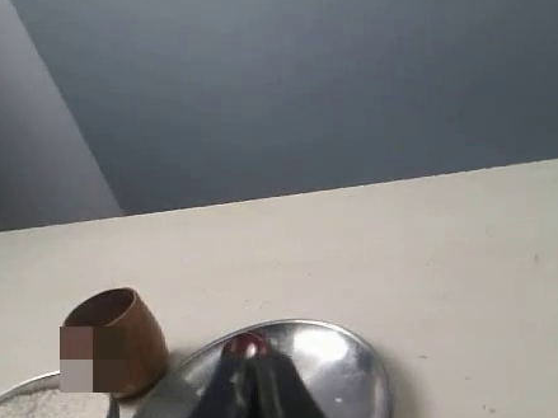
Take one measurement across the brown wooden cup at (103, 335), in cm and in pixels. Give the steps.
Real size ~ 9.3 cm
Edge pixels: (86, 300), (133, 394)
Size in pixels = sqrt((133 - 86)**2 + (394 - 300)**2) = 105 px
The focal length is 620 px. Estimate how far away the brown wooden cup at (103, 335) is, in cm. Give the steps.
Distance = focal length * real size / size in pixels = 620 * 9.3 / 105 = 54.9 cm
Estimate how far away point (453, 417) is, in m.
0.410
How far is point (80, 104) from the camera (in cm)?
115.2
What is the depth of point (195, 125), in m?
1.068
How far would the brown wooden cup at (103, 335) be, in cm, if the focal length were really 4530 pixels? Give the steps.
Distance = focal length * real size / size in pixels = 4530 * 9.3 / 105 = 401.2 cm
